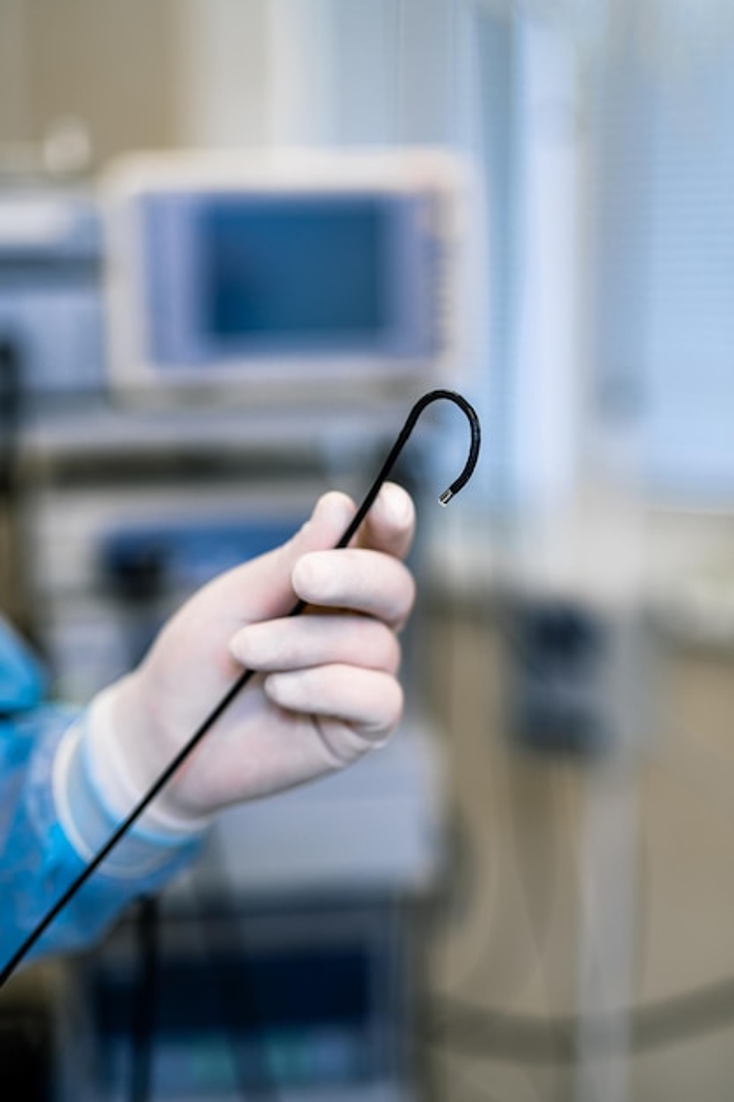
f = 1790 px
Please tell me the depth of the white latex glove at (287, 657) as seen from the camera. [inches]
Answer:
About 20.8 in.
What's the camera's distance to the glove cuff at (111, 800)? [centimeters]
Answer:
Close to 59.5 cm.
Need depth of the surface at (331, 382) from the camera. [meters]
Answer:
It's about 0.867 m away.
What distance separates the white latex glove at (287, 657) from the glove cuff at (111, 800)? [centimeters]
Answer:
10.4 cm
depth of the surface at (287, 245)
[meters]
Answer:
That's 0.837 m.
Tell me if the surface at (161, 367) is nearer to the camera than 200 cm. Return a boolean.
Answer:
True
